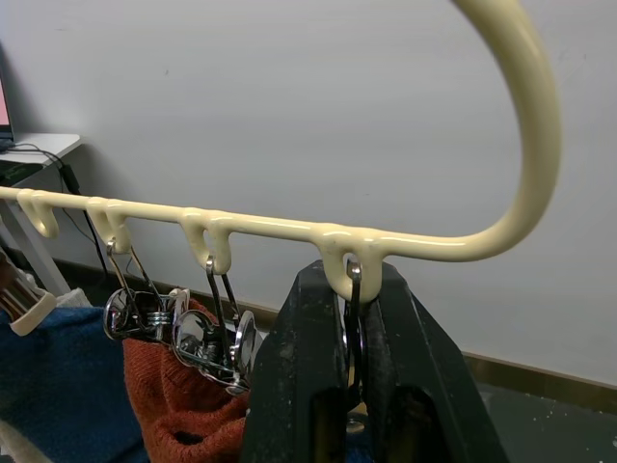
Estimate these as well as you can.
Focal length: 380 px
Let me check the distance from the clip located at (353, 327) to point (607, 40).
62.3 cm or so.

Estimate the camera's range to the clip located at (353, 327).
It's about 7.6 cm away.

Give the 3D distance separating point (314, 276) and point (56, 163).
It's about 98.2 cm.

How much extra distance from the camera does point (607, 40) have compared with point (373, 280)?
My estimate is 40.9 cm.

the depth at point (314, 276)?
I'd estimate 8.4 cm.

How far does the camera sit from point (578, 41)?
The camera is 49.4 cm from point (578, 41).

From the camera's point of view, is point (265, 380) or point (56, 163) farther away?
Point (56, 163) is deeper.

